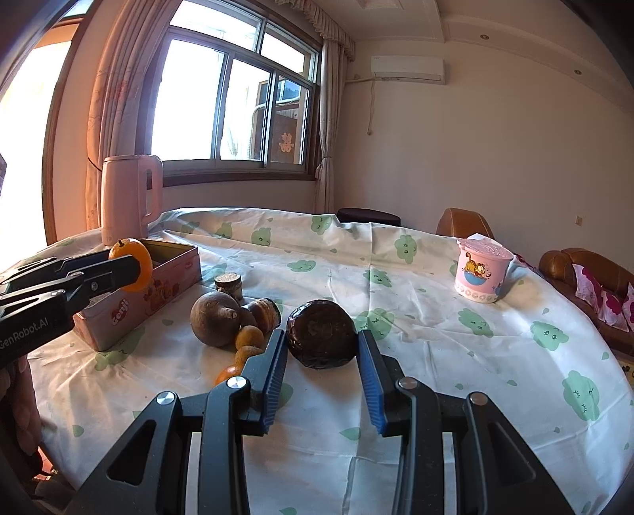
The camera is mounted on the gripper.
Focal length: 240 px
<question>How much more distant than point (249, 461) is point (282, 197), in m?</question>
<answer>1.93 m</answer>
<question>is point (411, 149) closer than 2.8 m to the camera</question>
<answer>yes</answer>
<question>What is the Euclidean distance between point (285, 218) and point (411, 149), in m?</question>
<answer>2.22 m</answer>
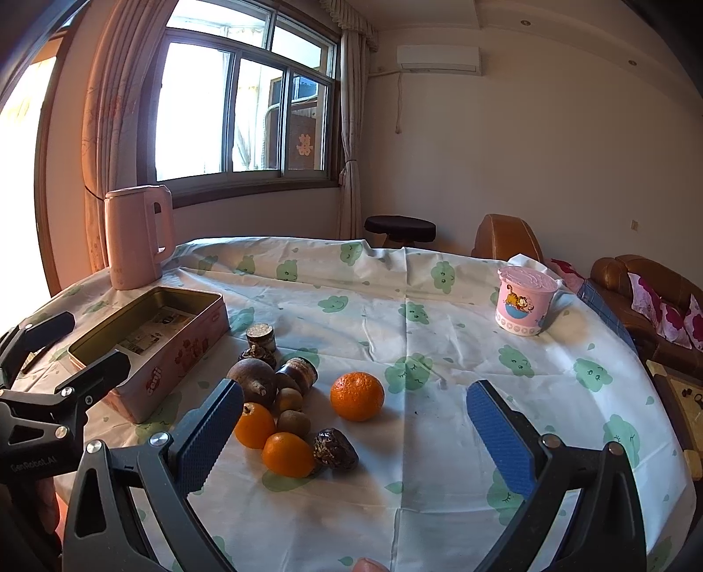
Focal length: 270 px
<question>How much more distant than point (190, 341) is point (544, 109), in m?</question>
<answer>1.19 m</answer>
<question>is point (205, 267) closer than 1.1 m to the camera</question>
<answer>yes</answer>
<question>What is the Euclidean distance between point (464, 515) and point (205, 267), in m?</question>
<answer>0.58 m</answer>
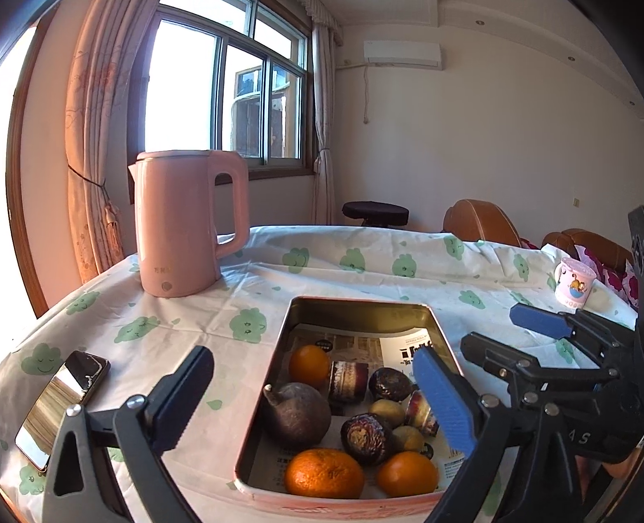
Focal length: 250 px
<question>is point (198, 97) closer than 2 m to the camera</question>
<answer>yes</answer>
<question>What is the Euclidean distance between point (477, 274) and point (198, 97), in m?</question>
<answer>1.51 m</answer>
